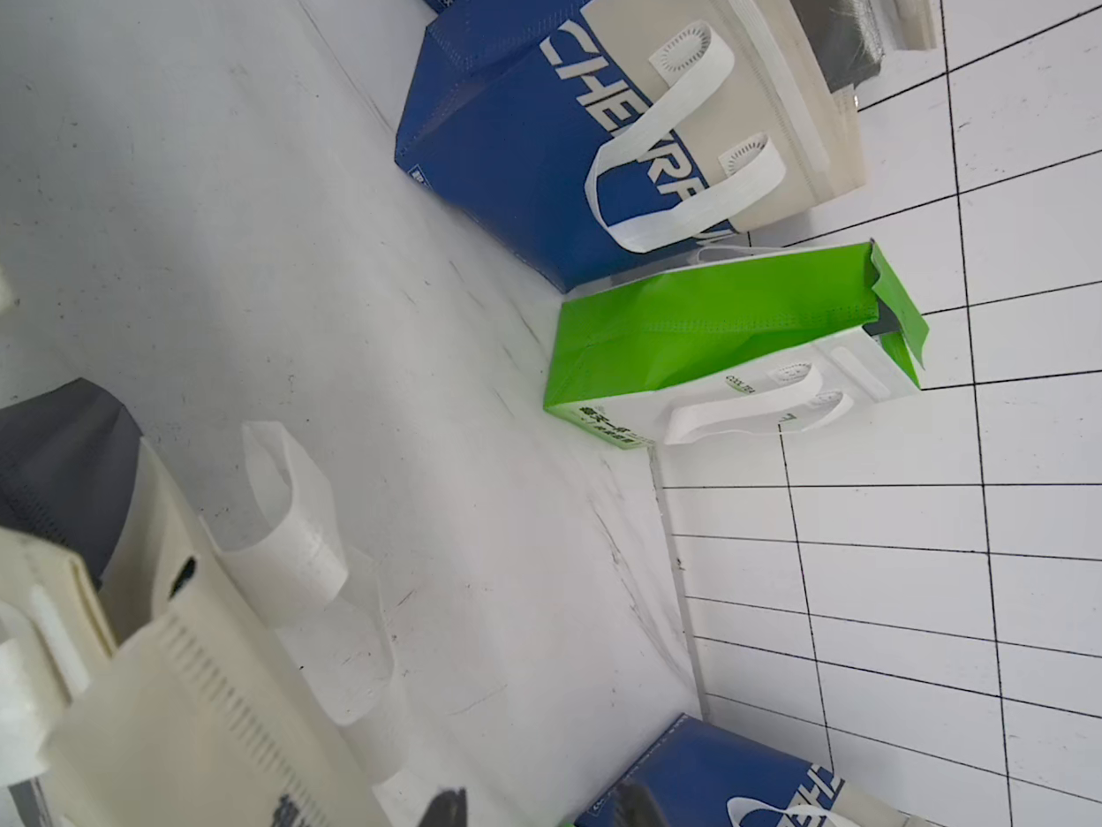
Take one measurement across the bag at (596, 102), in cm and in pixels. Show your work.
Real span ≈ 26.9 cm
Endpoints: (401, 168), (802, 33)
Span in the image = √((802 − 401)² + (168 − 33)²) = 423 px
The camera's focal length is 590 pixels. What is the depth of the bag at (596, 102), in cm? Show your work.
Depth = focal length × real span ÷ span in the image = 590 × 26.9 ÷ 423 = 37.5 cm
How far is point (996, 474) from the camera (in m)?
0.48
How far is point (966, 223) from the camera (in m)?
0.45
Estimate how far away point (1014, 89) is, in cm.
40.8
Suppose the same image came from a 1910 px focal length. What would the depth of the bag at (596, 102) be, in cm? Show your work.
Depth = focal length × real span ÷ span in the image = 1910 × 26.9 ÷ 423 = 121.5 cm
